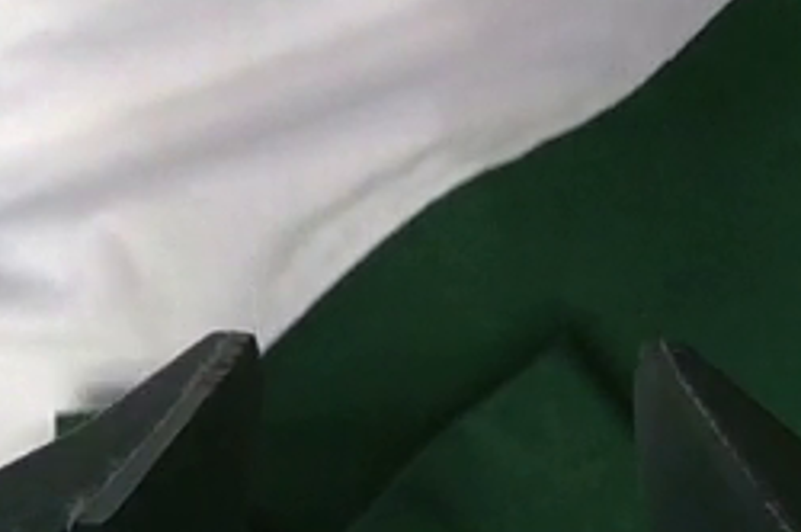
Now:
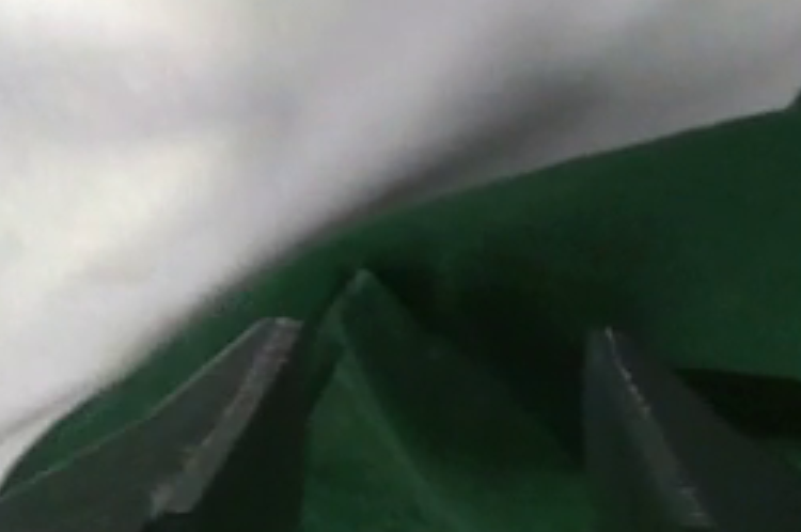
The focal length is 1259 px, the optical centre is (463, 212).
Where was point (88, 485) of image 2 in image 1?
on the gripper
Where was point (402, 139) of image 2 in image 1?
out of view
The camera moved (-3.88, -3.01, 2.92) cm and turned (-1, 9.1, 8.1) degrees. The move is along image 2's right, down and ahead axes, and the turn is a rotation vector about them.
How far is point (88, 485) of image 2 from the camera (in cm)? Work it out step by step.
In image 1: it moves with the camera, so can't triangulate
Depth ≈ 9.4 cm
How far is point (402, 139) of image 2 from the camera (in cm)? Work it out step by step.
In image 1: out of view, so can't triangulate
Depth ≈ 19.3 cm
